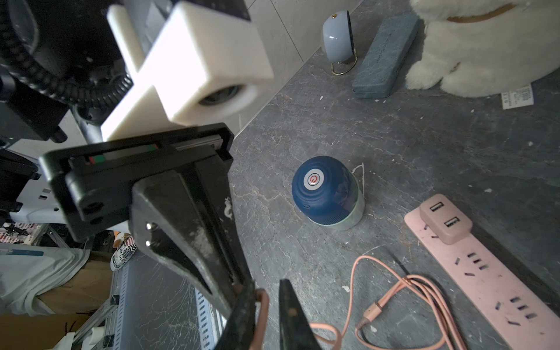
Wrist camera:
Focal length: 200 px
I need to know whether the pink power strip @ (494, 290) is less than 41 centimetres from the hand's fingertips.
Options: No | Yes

Yes

